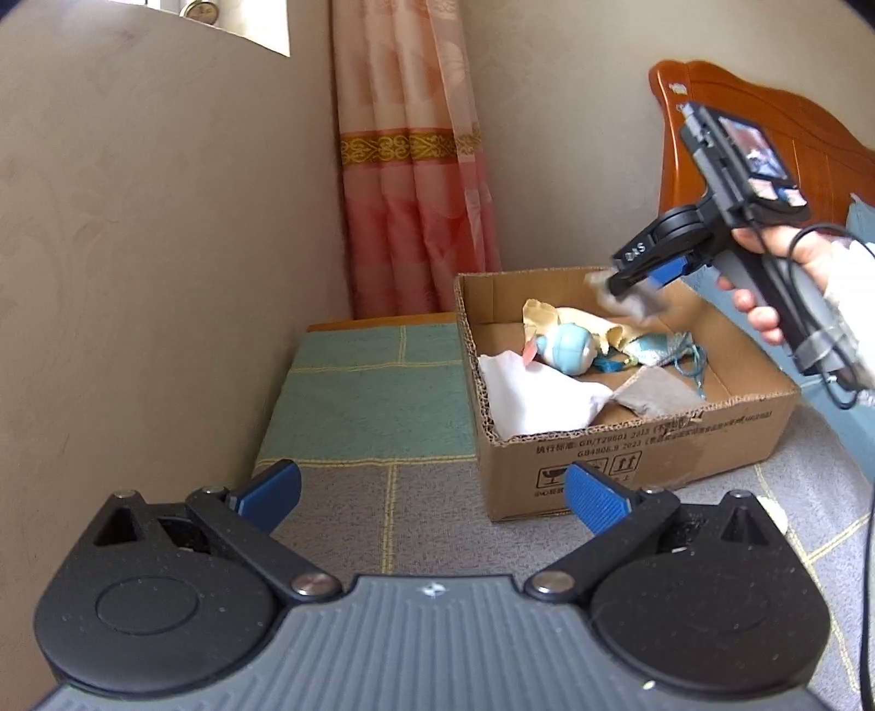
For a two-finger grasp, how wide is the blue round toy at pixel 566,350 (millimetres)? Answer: 49 millimetres
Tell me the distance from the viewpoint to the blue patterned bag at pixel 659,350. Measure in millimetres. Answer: 347 millimetres
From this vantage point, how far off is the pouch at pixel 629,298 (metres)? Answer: 0.314 metres
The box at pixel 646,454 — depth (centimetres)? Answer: 22.7 centimetres
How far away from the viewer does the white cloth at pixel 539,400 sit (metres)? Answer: 0.316 metres
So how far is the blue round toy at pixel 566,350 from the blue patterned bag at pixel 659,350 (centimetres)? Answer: 10.4 centimetres
